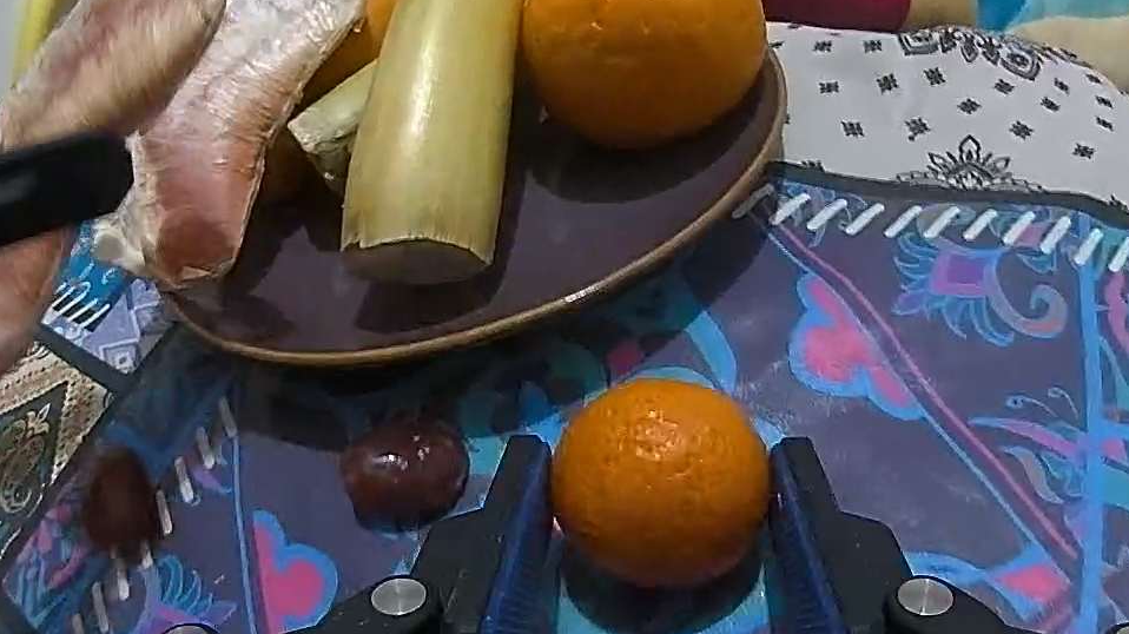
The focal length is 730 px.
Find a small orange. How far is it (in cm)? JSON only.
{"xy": [658, 473], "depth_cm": 10.6}
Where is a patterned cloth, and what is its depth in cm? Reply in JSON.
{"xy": [971, 286], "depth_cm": 15.8}
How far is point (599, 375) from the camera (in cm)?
15.5
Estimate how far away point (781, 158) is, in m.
0.201
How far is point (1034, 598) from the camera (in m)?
0.109
